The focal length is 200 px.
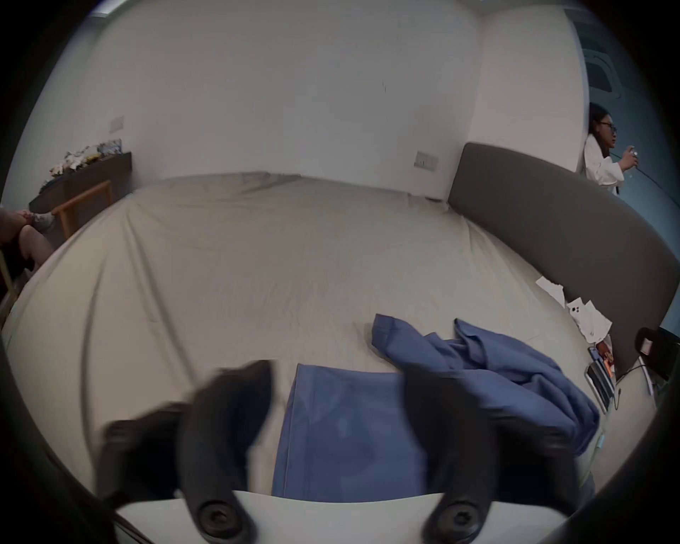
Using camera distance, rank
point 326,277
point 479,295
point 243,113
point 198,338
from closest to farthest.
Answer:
point 198,338 → point 326,277 → point 479,295 → point 243,113

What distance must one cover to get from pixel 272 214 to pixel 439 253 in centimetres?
49.0

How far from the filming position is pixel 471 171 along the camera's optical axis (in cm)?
100.4

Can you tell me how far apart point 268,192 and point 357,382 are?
2.454 ft

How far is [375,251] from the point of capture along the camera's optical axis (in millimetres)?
458

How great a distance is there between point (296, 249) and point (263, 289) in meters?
0.14

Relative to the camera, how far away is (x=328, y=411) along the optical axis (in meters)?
0.17

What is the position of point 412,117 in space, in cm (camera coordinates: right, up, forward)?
(43.8, 95.1, 94.2)

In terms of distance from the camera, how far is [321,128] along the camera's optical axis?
0.94 m

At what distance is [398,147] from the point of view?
1055mm

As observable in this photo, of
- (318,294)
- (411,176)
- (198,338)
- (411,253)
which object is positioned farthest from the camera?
(411,176)

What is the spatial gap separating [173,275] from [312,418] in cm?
31.6

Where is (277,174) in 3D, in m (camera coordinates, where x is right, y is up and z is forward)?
(-0.363, 0.573, 1.041)

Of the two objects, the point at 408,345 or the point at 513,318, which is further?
the point at 513,318

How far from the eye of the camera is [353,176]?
1137 mm

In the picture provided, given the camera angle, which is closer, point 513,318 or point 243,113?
point 513,318

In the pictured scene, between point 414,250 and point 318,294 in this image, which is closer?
point 318,294

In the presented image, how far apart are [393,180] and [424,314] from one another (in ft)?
3.66

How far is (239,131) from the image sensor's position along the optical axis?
2.799 feet

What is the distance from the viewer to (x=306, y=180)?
1.00 m

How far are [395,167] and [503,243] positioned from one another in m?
0.78

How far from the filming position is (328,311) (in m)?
0.28

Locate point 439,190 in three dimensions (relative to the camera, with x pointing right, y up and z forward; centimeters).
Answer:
(70.6, 59.3, 125.2)
